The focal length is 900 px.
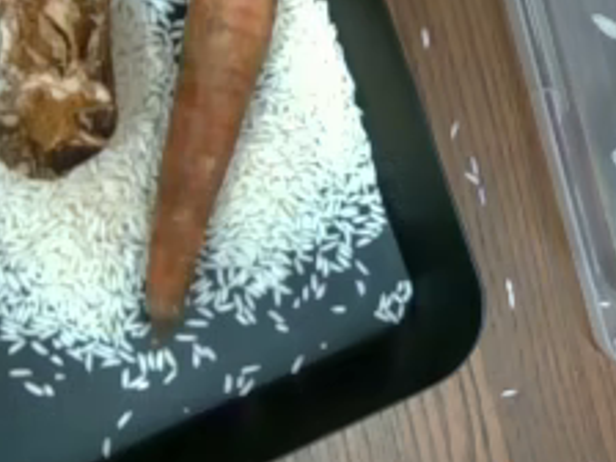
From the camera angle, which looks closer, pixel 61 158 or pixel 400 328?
pixel 61 158

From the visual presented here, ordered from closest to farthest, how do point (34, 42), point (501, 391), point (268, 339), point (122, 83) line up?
point (34, 42)
point (122, 83)
point (268, 339)
point (501, 391)

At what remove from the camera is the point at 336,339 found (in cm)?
31.3

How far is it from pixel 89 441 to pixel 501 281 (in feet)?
0.50

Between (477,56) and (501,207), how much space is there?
0.06m

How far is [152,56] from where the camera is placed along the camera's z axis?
0.29 metres

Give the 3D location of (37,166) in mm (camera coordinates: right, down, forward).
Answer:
(-76, -19, 264)

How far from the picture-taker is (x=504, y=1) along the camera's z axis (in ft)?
1.04

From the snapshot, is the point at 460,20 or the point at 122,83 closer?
the point at 122,83

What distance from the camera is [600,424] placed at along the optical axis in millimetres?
344

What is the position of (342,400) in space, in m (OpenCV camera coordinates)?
(0.012, 0.055, 0.295)

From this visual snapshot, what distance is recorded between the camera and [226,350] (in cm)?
30.4

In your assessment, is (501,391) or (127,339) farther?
(501,391)

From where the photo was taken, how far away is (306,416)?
29.3 centimetres

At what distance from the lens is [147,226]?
0.958 ft

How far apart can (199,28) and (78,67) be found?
0.04 m

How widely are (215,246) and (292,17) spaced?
0.260ft

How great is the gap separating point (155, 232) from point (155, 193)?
0.01 meters

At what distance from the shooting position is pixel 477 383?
0.33 metres

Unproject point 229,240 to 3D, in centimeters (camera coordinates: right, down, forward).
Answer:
(-2.5, 0.3, 30.0)

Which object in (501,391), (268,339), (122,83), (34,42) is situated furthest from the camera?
(501,391)

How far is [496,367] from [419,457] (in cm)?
4.4

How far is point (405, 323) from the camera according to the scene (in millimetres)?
315
